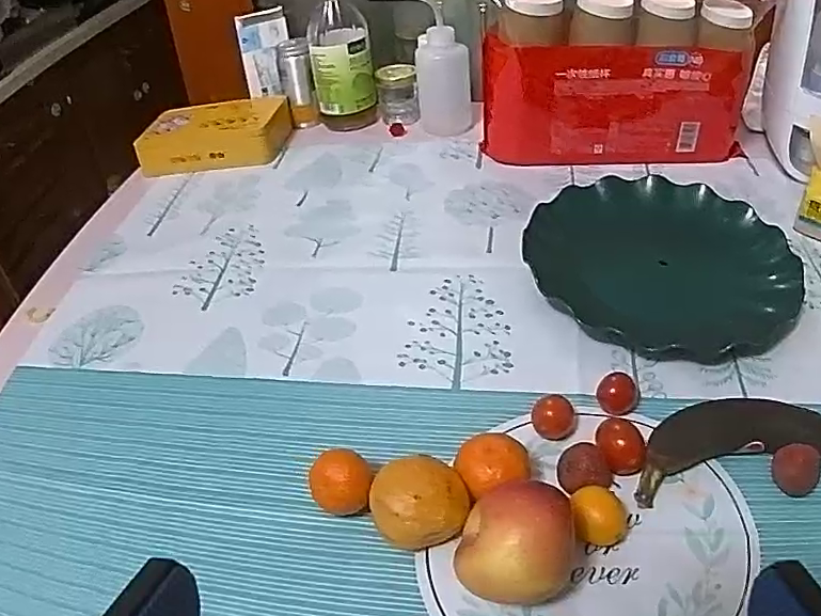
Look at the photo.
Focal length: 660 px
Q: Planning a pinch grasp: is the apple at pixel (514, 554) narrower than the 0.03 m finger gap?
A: No
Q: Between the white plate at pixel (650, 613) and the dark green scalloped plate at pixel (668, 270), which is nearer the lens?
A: The white plate
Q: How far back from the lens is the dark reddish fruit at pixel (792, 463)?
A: Approx. 0.373 m
